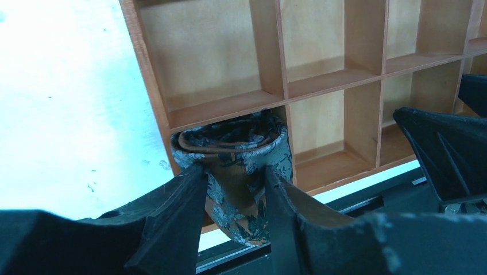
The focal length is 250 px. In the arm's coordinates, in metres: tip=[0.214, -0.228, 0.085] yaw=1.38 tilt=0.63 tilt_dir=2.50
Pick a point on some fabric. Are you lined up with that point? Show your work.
Fabric: at (240, 144)
Where the gripper would land if it went straight down: (233, 168)
Offset right in the image ≈ 0.005 m
Offset up in the image ≈ 0.013 m
Image right, in the arm's axes = (cos(yaw), sin(yaw)) = (cos(1.38), sin(1.38)) = (0.190, 0.982)
Image up, in the arm's axes = (-sin(yaw), cos(yaw)) = (-0.982, 0.190)
Move = offset right · image right + offset up · image up = 0.005 · (0.190, 0.982) + 0.013 · (-0.982, 0.190) = (-0.012, 0.007) m
Target = tip + move = (0.214, -0.228) + (-0.012, 0.007) = (0.202, -0.221) m
Length of the move = √((-0.012)² + 0.007²) = 0.014 m
Lined up (within 0.02 m)? 0.014 < 0.02, so yes
